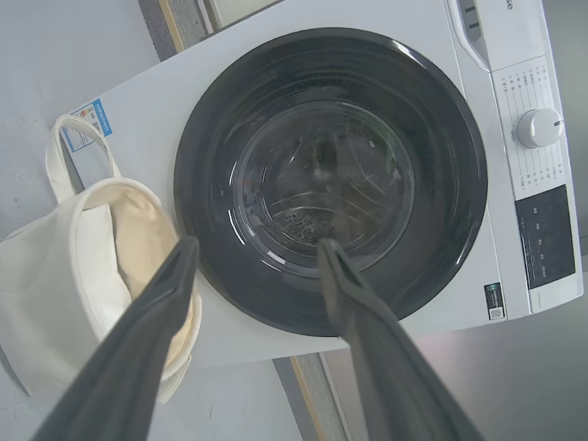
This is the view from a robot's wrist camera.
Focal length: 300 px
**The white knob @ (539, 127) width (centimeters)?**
around 6.1 cm

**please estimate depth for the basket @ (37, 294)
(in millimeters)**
around 369 mm

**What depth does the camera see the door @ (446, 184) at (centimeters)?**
around 43.0 cm

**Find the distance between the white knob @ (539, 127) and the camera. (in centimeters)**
around 40.6 cm

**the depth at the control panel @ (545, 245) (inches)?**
around 18.1 in

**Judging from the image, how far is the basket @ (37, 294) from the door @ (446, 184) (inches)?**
around 22.4 in

